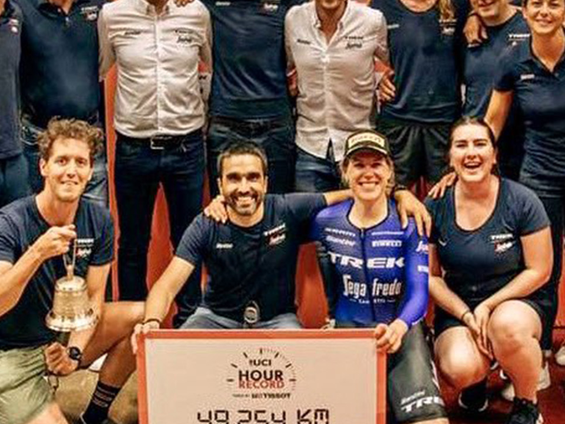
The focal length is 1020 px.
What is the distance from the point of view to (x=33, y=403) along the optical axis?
332cm

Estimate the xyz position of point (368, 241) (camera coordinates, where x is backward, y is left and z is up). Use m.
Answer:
(-3.28, -0.28, -0.09)

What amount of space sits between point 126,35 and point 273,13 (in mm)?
547

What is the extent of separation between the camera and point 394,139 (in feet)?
12.3

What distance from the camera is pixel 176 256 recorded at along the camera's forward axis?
3.31m

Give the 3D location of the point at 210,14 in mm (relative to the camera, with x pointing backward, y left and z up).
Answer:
(-3821, 270, 740)

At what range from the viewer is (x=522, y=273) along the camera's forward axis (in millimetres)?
3344

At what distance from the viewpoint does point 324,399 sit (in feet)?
9.77

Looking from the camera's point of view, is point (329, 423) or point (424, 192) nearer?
point (329, 423)

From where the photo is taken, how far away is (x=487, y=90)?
3.58m

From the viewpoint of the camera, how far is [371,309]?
10.9ft

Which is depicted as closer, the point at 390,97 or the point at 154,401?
the point at 154,401

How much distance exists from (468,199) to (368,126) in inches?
23.8

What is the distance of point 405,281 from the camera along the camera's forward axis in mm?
3302

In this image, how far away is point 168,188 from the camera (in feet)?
12.9

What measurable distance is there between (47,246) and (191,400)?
625mm

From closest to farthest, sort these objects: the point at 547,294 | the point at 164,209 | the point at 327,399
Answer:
the point at 327,399 → the point at 547,294 → the point at 164,209

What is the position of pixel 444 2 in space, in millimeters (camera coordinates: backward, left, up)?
(-3587, -579, 750)

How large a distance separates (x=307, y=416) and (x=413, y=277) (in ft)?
1.92

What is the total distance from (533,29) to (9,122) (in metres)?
1.87

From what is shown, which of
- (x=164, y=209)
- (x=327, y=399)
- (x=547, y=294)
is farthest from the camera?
(x=164, y=209)

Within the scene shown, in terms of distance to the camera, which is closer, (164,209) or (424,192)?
(424,192)

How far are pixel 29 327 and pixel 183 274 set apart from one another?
1.79ft
